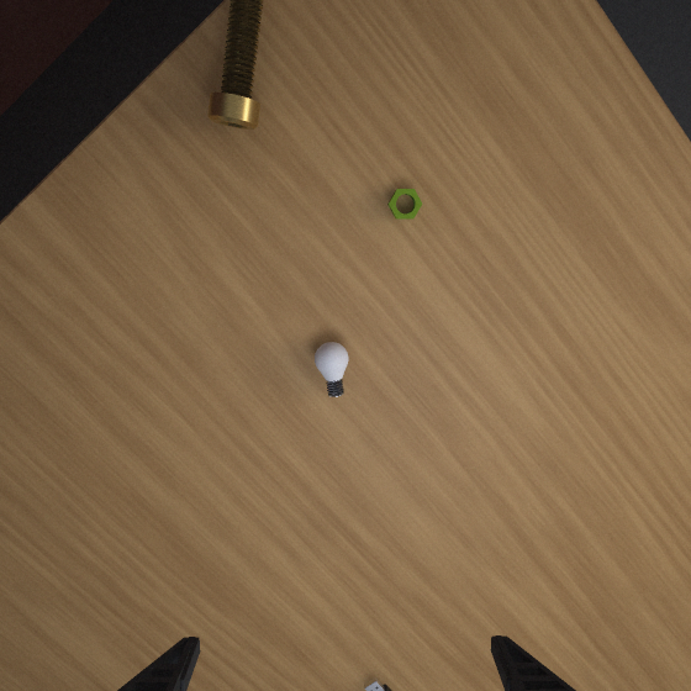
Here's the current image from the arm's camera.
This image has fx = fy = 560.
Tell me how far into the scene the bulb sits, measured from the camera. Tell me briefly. 37.6 centimeters from the camera.
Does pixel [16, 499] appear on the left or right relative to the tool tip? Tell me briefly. Left, that's it.
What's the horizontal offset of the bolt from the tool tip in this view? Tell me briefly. 6.3 centimeters to the left, approximately.
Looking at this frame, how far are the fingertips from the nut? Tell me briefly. It's 28.4 centimeters.
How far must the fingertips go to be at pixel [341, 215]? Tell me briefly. The gap is 28.5 centimeters.
